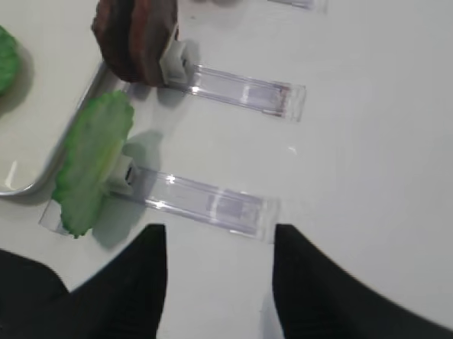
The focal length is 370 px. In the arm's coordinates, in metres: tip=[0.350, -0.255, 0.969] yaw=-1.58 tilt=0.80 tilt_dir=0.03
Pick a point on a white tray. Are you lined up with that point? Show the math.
White tray: at (18, 135)
Where the gripper would land, going straight down: (226, 301)
Gap right in the picture ~ -0.200 m
Gap up in the picture ~ 0.152 m
Picture right, in the arm's axes = (cos(yaw), sin(yaw)) = (cos(-1.58), sin(-1.58)) = (-0.009, -1.000)
Picture up, in the arm's axes = (-sin(yaw), cos(yaw)) = (1.000, -0.009)
Move = gap right * picture right + gap up * picture up = -0.200 * (-0.009, -1.000) + 0.152 * (1.000, -0.009) = (0.154, 0.199) m
New position = tip + move = (0.350, -0.255) + (0.154, 0.199) = (0.504, -0.056) m
Distance to move = sqrt(0.154**2 + 0.199**2) = 0.252 m
Lined up (within 0.02 m)? 0.252 >= 0.02, so no
